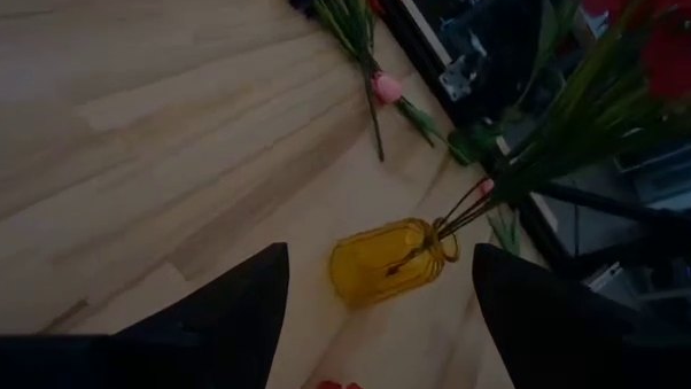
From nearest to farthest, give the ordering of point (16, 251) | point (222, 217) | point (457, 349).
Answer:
point (16, 251), point (222, 217), point (457, 349)

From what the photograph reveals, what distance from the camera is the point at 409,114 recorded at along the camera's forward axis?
1.823 ft

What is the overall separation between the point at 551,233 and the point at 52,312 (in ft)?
2.535

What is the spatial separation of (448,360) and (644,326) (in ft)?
1.264

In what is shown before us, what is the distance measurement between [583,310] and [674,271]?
18.577 feet

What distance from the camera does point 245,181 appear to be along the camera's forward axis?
0.318m

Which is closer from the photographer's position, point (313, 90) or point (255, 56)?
point (255, 56)

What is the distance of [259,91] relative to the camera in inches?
14.62

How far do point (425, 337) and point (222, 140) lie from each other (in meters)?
0.286

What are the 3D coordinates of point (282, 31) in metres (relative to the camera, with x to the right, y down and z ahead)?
(-0.073, -0.190, 0.434)

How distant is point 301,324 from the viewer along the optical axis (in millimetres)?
300

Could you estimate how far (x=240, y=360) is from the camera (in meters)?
0.072

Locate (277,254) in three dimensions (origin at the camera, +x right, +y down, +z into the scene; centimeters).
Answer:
(-1.8, 1.6, 10.0)

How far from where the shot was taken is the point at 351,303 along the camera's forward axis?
0.337m

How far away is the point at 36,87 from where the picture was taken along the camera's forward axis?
237 mm

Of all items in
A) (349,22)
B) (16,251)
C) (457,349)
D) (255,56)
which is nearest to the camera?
(16,251)

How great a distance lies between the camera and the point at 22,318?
191 millimetres

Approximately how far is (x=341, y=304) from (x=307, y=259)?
5.2cm

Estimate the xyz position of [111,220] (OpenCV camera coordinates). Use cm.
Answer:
(-14.9, 1.7, 23.7)

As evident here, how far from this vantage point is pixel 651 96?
141 millimetres

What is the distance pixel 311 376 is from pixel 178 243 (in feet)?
0.470

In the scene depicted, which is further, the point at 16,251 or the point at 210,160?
the point at 210,160
